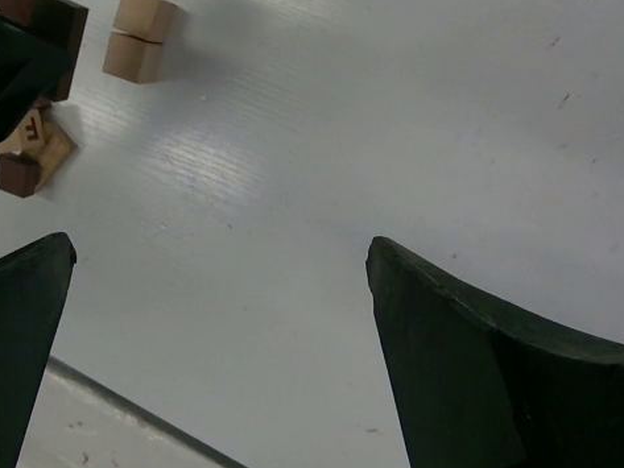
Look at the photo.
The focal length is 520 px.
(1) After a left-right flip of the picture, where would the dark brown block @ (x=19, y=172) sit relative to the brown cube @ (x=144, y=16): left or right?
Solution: right
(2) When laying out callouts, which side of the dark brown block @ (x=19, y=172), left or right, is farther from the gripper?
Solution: left
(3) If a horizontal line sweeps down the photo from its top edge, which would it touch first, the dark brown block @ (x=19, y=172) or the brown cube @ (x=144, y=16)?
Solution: the brown cube
